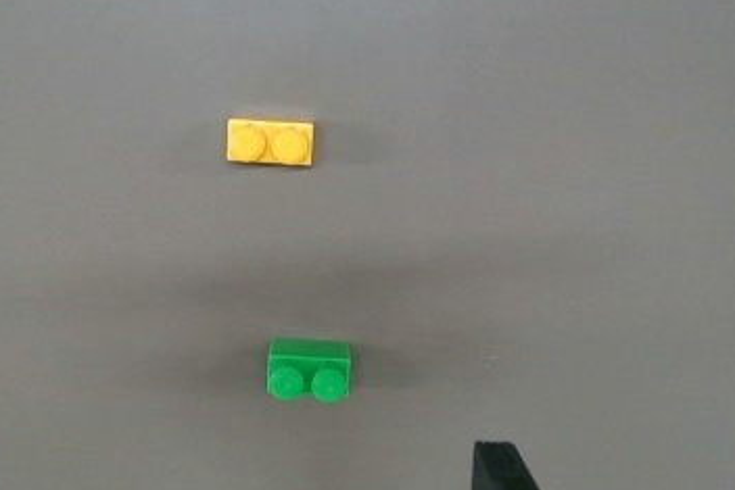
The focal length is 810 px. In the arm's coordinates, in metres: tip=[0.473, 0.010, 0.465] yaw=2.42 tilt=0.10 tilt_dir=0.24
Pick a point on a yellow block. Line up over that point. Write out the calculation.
Yellow block: at (272, 142)
Where the gripper would land: (307, 138)
Error right in the image ≈ -0.026 m
Error up in the image ≈ -0.003 m
Image right, in the arm's axes = (cos(yaw), sin(yaw)) = (cos(2.42), sin(2.42)) = (-0.751, 0.661)
Image up, in the arm's axes = (-sin(yaw), cos(yaw)) = (-0.661, -0.751)
Move = error right × image right + error up × image up = -0.026 × (-0.751, 0.661) + (-0.003) × (-0.661, -0.751) = (0.022, -0.015) m
Goal = tip + move = (0.473, 0.010) + (0.022, -0.015) = (0.495, -0.005) m
Distance to move = √(0.022² + (-0.015)²) = 0.027 m
Lined up before the move (within 0.02 m)? 0.027 ≥ 0.02, so no
